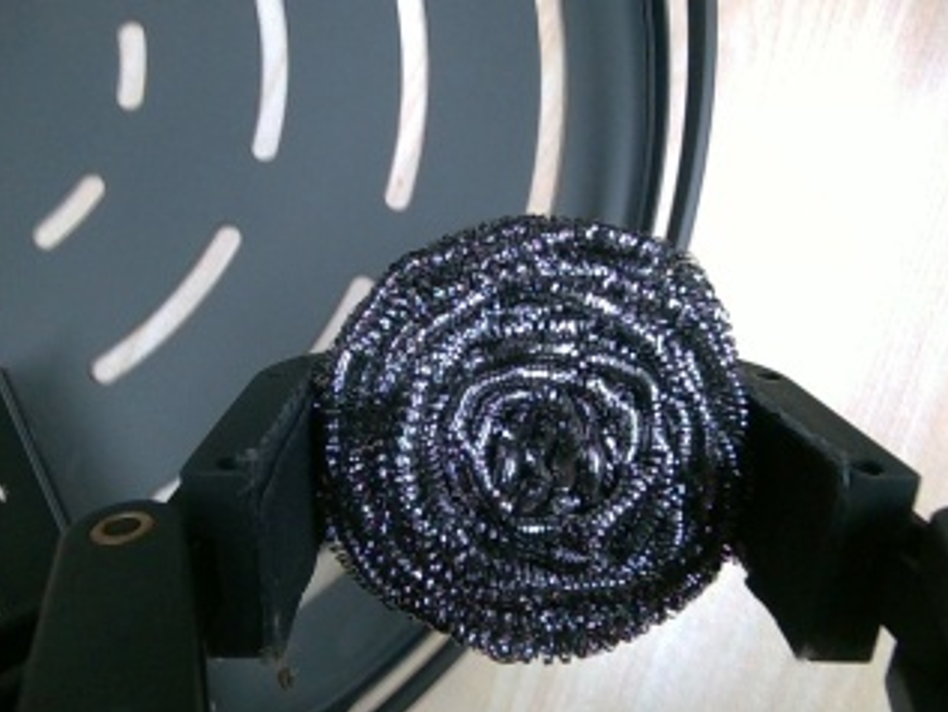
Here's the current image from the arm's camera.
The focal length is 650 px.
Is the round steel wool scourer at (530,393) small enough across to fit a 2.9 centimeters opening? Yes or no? No.
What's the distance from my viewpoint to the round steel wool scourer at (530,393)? 8.1 centimeters.
